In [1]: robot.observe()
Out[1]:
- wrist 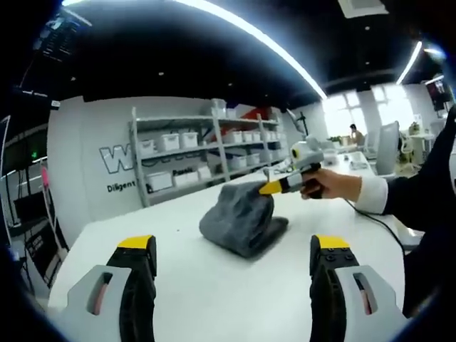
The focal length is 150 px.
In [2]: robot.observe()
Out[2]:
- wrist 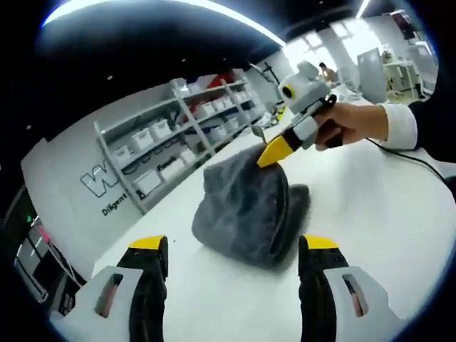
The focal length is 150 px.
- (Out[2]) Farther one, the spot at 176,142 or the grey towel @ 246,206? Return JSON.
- {"answer": "spot at 176,142"}
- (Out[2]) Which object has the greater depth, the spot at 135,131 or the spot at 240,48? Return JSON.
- {"answer": "spot at 240,48"}
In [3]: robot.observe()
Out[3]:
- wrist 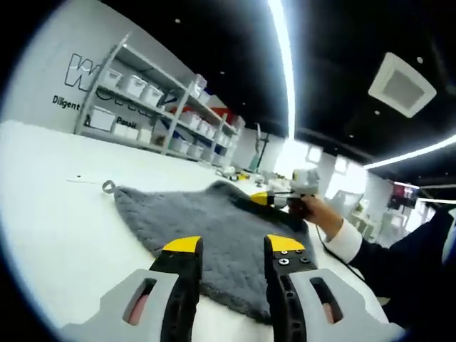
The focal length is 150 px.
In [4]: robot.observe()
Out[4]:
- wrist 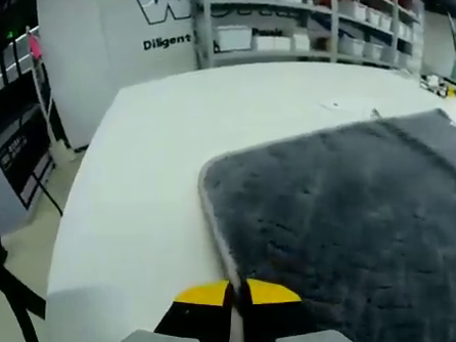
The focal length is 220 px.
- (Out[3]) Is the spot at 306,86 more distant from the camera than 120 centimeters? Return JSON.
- {"answer": true}
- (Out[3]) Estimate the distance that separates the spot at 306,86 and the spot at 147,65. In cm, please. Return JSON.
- {"answer_cm": 299.9}
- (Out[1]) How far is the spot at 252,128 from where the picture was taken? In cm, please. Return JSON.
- {"answer_cm": 432.4}
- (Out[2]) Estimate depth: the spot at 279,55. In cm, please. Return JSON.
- {"answer_cm": 431.2}
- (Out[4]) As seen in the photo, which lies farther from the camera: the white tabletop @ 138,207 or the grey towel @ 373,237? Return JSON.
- {"answer": "white tabletop"}
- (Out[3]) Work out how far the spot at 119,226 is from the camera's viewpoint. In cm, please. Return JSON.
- {"answer_cm": 14.6}
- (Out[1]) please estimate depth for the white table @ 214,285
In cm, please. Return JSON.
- {"answer_cm": 19.6}
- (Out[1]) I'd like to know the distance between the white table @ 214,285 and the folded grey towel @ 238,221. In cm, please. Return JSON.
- {"answer_cm": 14.2}
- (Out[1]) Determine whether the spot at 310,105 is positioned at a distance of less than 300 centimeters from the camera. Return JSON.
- {"answer": false}
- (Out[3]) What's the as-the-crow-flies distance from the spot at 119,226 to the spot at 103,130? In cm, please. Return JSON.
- {"answer_cm": 219.1}
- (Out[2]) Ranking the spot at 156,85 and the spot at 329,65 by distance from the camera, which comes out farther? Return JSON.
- {"answer": "spot at 329,65"}
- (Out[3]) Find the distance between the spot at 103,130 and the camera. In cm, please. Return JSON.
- {"answer_cm": 149.9}
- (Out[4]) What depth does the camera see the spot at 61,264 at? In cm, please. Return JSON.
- {"answer_cm": 13.9}
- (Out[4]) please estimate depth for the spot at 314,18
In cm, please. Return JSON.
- {"answer_cm": 233.3}
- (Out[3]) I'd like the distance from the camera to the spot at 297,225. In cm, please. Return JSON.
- {"answer_cm": 35.1}
